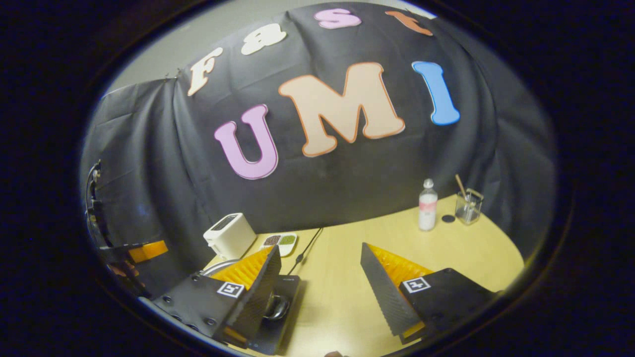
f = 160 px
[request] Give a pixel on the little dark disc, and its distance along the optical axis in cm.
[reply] x=448, y=218, 40.8 cm
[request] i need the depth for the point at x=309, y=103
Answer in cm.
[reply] Roughly 45.8 cm from the viewpoint.
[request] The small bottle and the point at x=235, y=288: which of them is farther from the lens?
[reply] The more distant is the small bottle.
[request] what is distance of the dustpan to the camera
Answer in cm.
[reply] I'd need a view that shows the dustpan, and this one doesn't.
